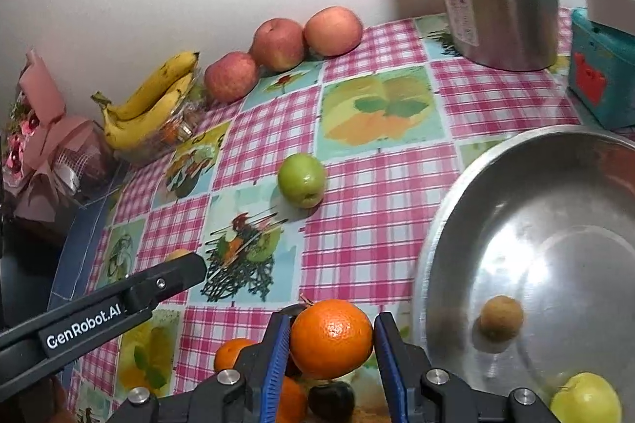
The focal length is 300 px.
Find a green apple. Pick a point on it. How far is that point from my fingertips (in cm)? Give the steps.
Where the fingertips would meet: at (331, 327), depth ≈ 12.9 cm
Green apple: at (301, 173), depth ≈ 21.6 cm
Forward = object depth − fingertip depth = 21.6 − 12.9 = 8.7 cm
Right of the fingertips ≈ -2.1 cm
Down from the fingertips ≈ -8.9 cm
Total distance = √(forward² + right² + down²) = √(8.7² + (-2.1)² + (-8.9)²) = 12.6 cm
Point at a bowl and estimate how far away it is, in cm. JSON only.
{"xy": [569, 222], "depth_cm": 15.1}
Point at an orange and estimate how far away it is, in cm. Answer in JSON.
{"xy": [331, 336], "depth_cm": 11.1}
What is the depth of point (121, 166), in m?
0.503
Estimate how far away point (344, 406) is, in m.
0.152
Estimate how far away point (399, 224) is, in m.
0.203
